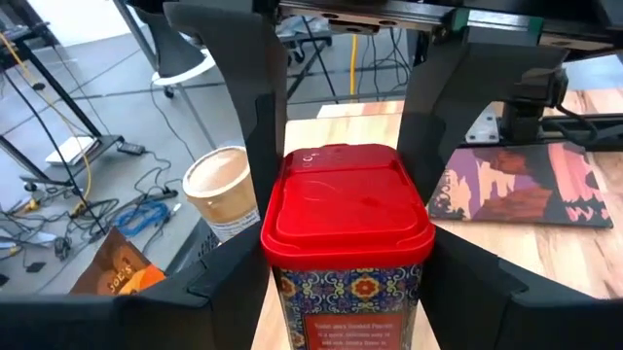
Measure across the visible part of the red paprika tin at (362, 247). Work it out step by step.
Real size ≈ 4.2 cm
Edge pixels: (264, 247), (431, 247)
Size in the image = 431 - 264 = 167 px
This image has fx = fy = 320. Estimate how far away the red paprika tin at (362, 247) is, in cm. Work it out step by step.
Distance from the camera = focal length · real size / size in the image = 320 · 4.2 / 167 = 8.0 cm
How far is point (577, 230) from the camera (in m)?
0.399
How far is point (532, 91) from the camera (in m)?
0.448
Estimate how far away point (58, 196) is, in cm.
222.8
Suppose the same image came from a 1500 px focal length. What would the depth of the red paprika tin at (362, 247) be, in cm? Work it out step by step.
Distance from the camera = focal length · real size / size in the image = 1500 · 4.2 / 167 = 37.7 cm
